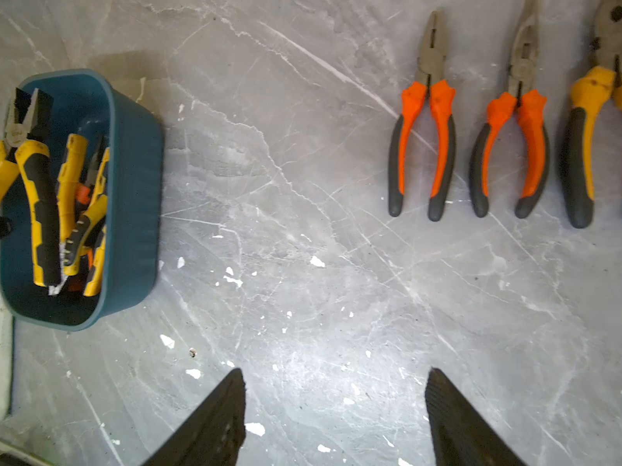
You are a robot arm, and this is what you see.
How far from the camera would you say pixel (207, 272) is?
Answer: 0.306m
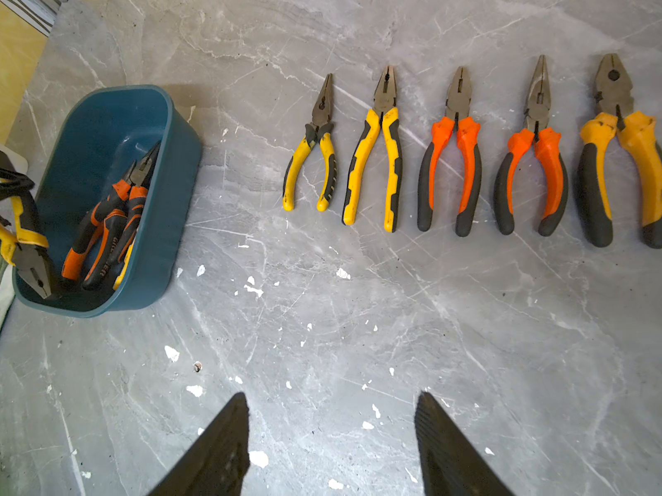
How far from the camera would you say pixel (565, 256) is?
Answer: 0.242m
